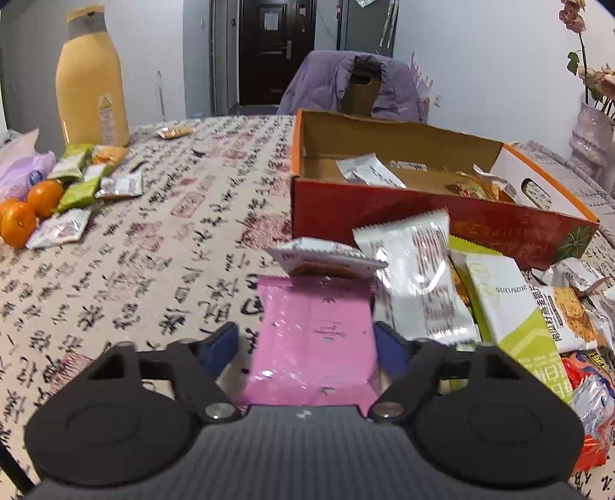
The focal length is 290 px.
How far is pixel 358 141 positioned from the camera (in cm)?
36.6

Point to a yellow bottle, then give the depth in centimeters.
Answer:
(90, 77), 31.2 centimeters

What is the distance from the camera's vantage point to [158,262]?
0.685 ft

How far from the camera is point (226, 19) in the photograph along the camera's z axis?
2.816 meters

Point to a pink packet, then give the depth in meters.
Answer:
[315, 339], 0.142 meters

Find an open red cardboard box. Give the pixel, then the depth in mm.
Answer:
(442, 200), 173 mm

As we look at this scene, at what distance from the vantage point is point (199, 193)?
0.298 m

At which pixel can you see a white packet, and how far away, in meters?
(419, 281), 0.152 meters

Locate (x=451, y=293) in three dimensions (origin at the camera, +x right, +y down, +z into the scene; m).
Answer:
(0.081, 0.021, 0.144)

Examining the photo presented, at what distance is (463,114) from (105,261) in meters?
1.730

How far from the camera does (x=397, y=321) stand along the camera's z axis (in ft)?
0.488

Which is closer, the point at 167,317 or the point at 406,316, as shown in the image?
the point at 406,316

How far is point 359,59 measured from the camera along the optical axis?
0.927m

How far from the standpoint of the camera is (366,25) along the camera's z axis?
2.136 m

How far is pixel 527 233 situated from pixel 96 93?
626mm

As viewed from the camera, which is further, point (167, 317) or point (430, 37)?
point (430, 37)

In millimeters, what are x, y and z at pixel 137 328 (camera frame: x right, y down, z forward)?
(-109, 47, 160)

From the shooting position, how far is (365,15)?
2.060m

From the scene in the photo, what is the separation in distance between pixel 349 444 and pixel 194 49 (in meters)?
3.128

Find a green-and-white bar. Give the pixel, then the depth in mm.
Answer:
(511,304), 133 mm

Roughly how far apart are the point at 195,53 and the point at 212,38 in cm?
67.7

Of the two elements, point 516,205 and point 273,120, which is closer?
point 516,205
